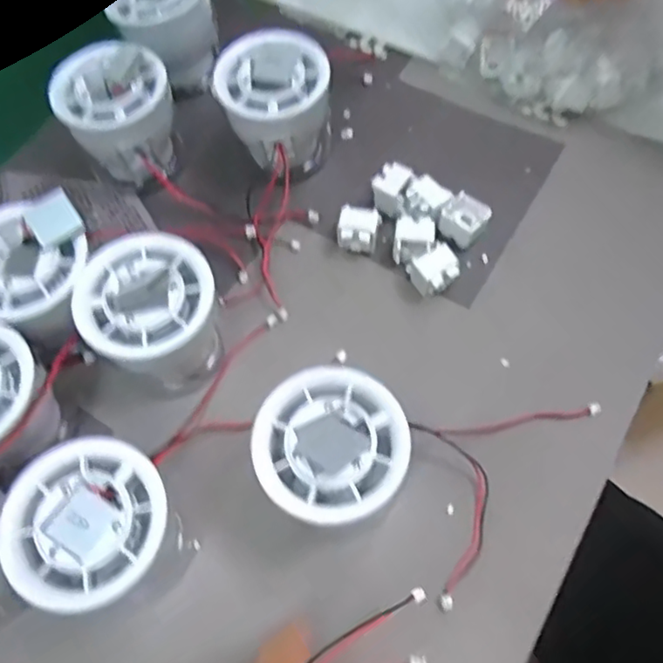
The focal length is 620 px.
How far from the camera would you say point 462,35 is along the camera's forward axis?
1.205ft

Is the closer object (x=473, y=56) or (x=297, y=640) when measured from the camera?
(x=297, y=640)

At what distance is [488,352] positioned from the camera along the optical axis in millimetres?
299

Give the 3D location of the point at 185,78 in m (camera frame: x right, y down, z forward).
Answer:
(-0.088, -0.153, 0.373)

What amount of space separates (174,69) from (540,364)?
270 mm

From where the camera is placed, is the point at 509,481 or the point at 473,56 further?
the point at 473,56

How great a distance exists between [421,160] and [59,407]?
0.229 metres

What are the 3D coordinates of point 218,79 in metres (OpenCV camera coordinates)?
(-0.057, -0.128, 0.314)

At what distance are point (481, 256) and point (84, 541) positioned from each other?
0.741 ft

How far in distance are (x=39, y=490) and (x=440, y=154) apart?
262 mm

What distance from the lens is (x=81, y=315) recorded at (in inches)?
10.03

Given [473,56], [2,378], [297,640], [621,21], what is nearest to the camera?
[297,640]

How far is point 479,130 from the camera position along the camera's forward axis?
0.360m

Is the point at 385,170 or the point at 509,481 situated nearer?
the point at 509,481

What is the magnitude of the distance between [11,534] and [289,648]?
0.344 feet

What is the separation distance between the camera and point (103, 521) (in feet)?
0.717

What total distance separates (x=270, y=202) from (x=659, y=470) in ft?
3.918

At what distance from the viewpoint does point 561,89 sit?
0.349 meters

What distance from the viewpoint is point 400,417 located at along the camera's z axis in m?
0.233

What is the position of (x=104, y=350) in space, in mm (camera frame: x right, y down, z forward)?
(-91, 8, 249)

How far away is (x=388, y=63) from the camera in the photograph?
0.388 meters

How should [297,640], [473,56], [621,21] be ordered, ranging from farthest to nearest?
[473,56], [621,21], [297,640]

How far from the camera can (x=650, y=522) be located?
1.691ft
